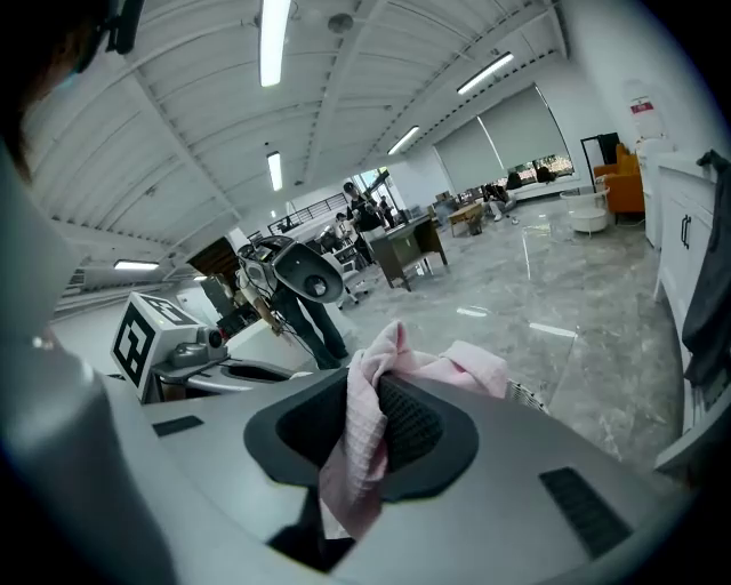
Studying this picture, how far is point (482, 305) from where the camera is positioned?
1.197m

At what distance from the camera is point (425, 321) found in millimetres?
1416

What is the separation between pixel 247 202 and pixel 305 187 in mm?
1432

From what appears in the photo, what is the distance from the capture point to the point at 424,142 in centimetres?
386.3

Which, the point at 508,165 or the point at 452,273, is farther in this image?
the point at 508,165

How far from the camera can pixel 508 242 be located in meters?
1.846

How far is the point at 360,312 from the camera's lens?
225.7 centimetres

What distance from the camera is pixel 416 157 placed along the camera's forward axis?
4201 mm

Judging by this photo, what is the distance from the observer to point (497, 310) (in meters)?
1.067

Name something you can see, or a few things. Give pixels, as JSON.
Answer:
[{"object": "basket", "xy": [528, 397]}, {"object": "cloth", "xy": [363, 434]}]

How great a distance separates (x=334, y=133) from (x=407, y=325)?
3.445m

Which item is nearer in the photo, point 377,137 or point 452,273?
point 452,273

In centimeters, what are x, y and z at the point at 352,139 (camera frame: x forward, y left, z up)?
(295.7, 28.8, 308.8)

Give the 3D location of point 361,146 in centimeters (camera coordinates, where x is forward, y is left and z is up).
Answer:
(336.8, 10.9, 328.0)

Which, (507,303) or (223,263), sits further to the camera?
(223,263)

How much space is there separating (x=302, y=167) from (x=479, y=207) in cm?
386.5

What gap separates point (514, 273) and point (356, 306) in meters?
1.945

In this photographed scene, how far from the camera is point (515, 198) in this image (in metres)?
3.028
